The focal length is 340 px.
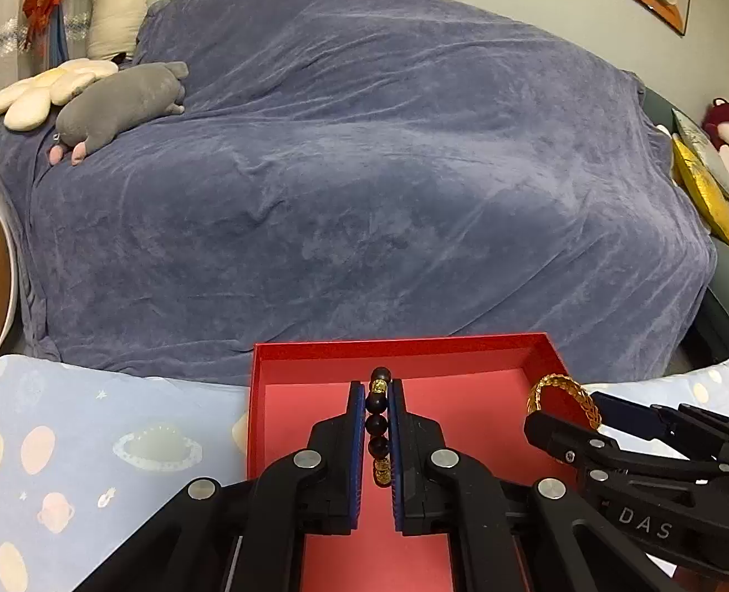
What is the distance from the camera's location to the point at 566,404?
23.0cm

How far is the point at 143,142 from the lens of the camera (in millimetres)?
625

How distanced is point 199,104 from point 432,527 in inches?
45.37

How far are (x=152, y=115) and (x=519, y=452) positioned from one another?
1079 millimetres

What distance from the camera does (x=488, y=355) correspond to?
0.893ft

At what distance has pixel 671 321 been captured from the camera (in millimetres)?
742

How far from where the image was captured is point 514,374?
0.947 ft

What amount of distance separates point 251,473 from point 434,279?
572mm

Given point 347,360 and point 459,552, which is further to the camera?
point 347,360

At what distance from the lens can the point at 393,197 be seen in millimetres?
619

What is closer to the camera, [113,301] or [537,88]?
[113,301]

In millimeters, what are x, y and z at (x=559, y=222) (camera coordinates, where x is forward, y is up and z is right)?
(651, 164, 423)

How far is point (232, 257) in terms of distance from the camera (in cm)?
66.0

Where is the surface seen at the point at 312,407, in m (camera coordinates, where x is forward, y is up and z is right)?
(0.247, -0.083, -0.040)

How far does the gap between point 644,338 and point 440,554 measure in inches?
37.21

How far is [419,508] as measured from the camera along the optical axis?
0.207 ft

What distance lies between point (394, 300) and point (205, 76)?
3.120 feet

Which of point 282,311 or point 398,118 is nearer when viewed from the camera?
point 282,311

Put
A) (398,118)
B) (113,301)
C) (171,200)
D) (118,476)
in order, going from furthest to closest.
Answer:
(398,118)
(113,301)
(171,200)
(118,476)

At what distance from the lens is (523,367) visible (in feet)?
0.96

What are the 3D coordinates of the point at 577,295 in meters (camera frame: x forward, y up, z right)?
(0.709, 0.006, 0.507)

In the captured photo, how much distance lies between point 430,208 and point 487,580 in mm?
635

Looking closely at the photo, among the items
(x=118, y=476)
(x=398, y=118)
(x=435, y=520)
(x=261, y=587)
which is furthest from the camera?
(x=398, y=118)
